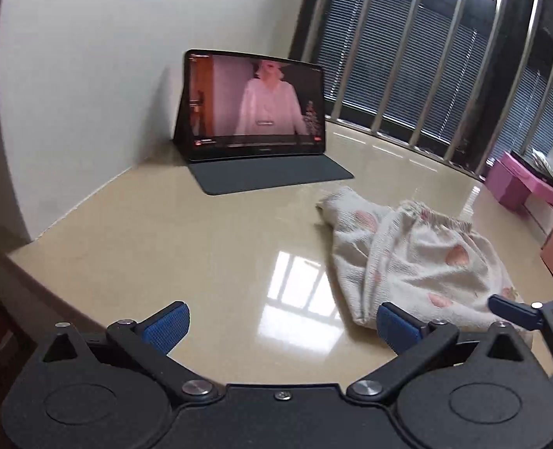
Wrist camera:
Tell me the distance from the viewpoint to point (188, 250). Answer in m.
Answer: It's 0.296 m away.
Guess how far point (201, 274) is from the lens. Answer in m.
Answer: Roughly 0.275 m.
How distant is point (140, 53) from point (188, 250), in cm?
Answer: My estimate is 26.1 cm.
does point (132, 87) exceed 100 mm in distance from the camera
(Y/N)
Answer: Y
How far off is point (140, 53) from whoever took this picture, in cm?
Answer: 29.9 cm from the camera.
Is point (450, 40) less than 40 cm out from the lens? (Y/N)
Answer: N
